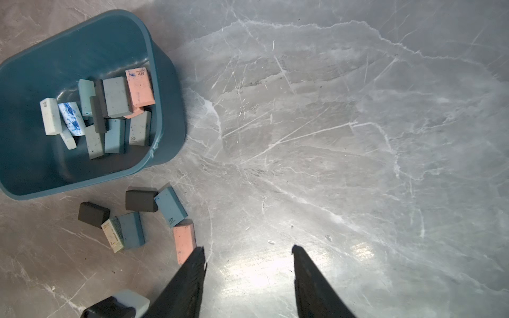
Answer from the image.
Question: Which half, bottom or top, does the grey-blue eraser at pixel [172, 210] occupy after the frame is given a three-quarter turn clockwise?
A: top
B: bottom
Answer: B: bottom

Question: If you read the image row by row starting at the top edge, which of the pink eraser at pixel [142, 95] or the grey-blue eraser at pixel [172, 210] comes up first?
A: the pink eraser
B: the grey-blue eraser
Answer: A: the pink eraser

